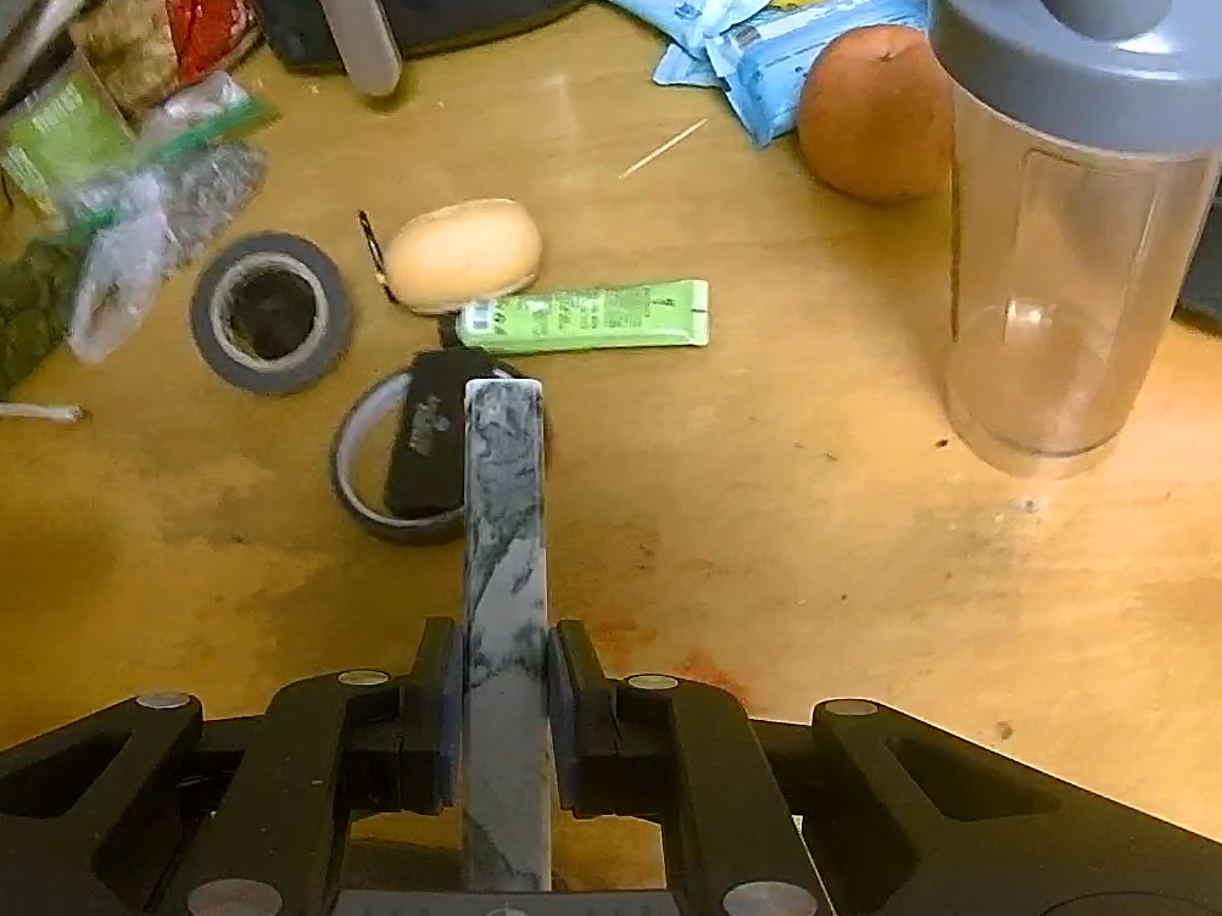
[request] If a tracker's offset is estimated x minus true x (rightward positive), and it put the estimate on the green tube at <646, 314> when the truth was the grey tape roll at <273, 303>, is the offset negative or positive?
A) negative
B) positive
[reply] B)
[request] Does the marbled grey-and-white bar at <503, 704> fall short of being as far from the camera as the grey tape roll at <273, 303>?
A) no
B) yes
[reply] B)
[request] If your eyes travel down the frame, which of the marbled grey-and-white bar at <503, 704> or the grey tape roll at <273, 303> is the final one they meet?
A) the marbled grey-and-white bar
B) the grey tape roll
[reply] A)
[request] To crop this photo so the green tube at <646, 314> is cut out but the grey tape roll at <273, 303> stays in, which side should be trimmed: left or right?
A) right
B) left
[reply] A)
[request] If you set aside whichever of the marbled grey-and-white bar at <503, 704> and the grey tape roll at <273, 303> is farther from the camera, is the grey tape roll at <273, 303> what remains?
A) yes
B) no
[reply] B)
